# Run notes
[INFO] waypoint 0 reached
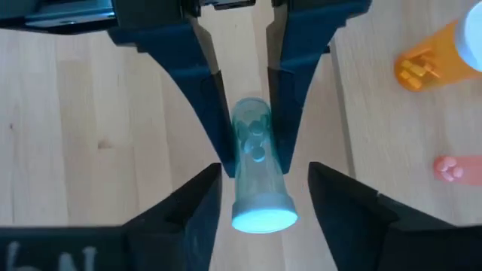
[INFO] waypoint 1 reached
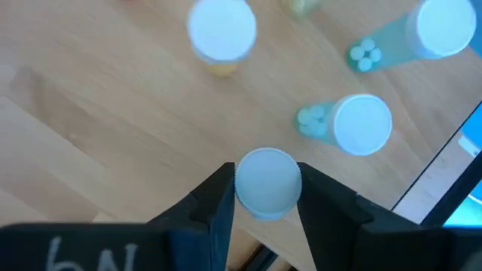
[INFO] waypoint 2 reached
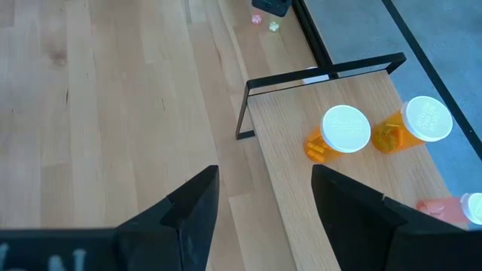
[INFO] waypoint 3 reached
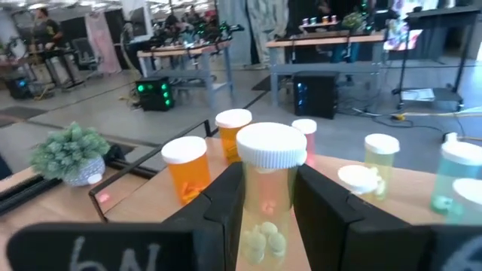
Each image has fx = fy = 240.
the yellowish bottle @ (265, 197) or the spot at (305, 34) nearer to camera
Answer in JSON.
{"result": "yellowish bottle @ (265, 197)"}
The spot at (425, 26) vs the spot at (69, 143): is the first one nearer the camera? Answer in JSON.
{"result": false}
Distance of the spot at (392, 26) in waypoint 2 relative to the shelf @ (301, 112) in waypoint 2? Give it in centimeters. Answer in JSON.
{"result_cm": 179}
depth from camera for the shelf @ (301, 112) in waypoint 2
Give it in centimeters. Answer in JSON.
{"result_cm": 30}
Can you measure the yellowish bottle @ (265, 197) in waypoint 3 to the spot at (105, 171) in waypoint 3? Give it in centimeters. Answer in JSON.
{"result_cm": 65}
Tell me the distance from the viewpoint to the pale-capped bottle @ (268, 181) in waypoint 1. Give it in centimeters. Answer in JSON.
{"result_cm": 10}
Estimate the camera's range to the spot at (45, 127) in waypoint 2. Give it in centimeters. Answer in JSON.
{"result_cm": 41}
